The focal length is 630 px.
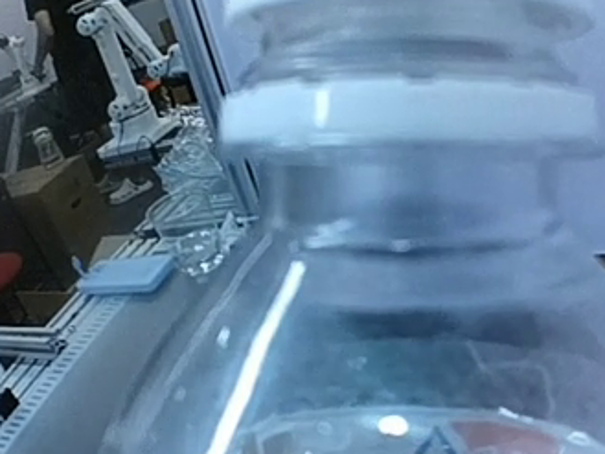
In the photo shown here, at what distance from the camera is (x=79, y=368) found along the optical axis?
707 mm

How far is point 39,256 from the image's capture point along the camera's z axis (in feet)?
8.900

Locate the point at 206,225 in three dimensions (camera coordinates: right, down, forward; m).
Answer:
(-0.132, -0.004, 0.857)

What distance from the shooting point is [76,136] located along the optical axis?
3.364m

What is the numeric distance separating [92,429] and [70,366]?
14.1 centimetres

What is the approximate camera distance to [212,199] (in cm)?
90.9

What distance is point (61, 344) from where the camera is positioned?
0.766m

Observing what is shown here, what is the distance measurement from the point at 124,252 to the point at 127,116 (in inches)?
19.14

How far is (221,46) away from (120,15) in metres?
0.652

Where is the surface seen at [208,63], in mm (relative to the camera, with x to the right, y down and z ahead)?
(-111, -188, 702)

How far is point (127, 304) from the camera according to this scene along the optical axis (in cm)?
80.4

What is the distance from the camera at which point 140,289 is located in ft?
2.667

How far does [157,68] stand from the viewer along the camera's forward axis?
127.0 centimetres

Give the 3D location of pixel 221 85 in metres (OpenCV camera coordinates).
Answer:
(-0.097, -0.164, 0.715)

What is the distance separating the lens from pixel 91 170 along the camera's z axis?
3.127 metres
